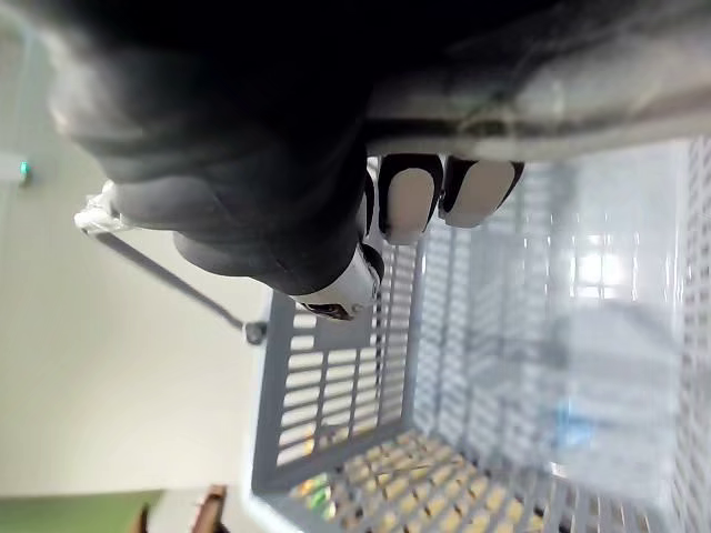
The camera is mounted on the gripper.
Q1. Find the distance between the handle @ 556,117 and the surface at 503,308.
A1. 26.3 centimetres

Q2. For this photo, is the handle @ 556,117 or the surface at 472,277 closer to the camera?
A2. the handle @ 556,117

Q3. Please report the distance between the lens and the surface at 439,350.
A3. 32.9 centimetres

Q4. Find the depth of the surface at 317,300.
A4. 9.8 centimetres

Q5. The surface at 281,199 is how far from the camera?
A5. 6.2 centimetres

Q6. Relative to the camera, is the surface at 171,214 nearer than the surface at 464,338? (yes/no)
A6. yes

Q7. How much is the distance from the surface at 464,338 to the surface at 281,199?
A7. 29.2 centimetres

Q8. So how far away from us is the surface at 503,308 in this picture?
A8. 29.9 centimetres

